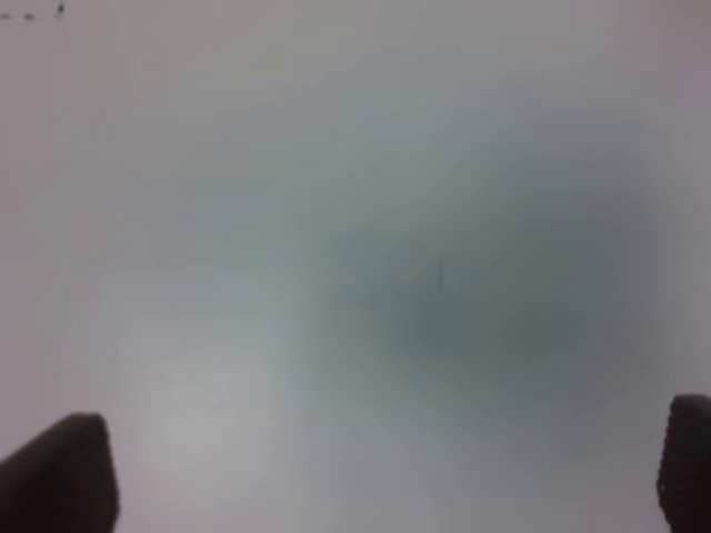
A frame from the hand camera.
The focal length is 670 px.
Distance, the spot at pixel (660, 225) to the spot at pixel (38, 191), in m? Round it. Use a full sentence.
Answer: The Euclidean distance from the spot at pixel (660, 225) to the spot at pixel (38, 191) measures 0.33 m.
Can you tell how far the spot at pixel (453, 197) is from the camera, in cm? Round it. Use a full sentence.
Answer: The z-distance from the camera to the spot at pixel (453, 197) is 36 cm.
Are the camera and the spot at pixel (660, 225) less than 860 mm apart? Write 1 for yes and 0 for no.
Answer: 1
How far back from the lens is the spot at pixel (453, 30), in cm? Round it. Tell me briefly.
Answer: The depth of the spot at pixel (453, 30) is 37 cm.
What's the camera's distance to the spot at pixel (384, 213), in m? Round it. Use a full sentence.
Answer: From the viewpoint of this photo, the spot at pixel (384, 213) is 0.36 m away.
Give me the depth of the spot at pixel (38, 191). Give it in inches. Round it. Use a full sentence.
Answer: Looking through the camera, the spot at pixel (38, 191) is about 14 in away.
